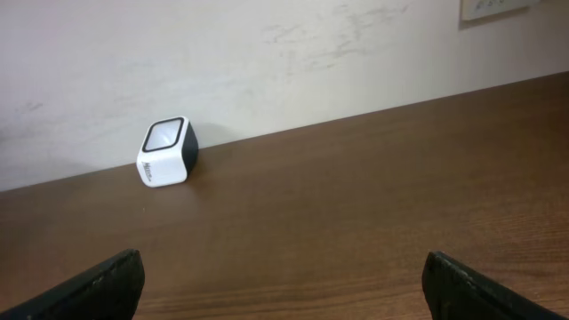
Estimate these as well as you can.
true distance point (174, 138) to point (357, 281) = 0.41 m
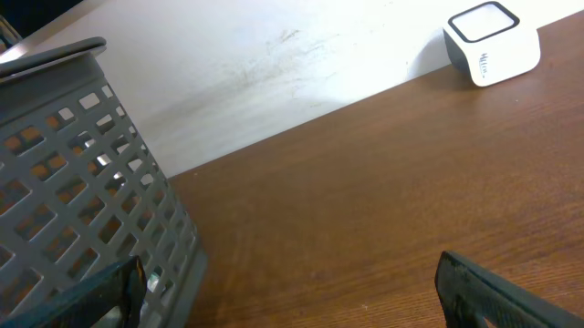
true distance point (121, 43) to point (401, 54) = 0.54 m
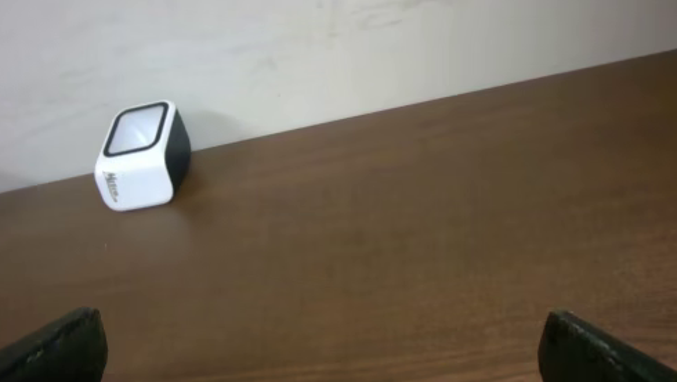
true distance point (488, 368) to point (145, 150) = 0.42 m
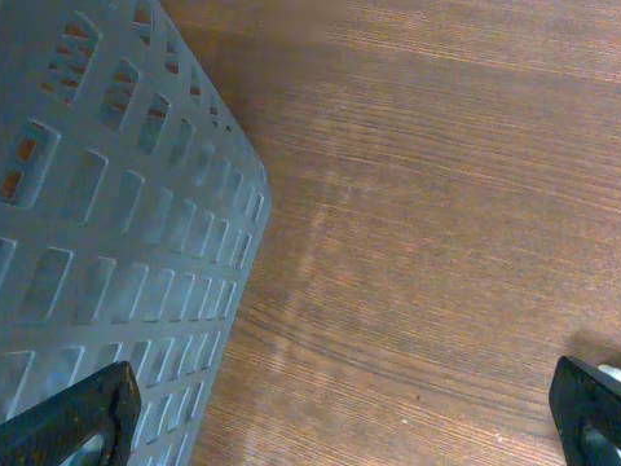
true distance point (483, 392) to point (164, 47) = 0.29 m
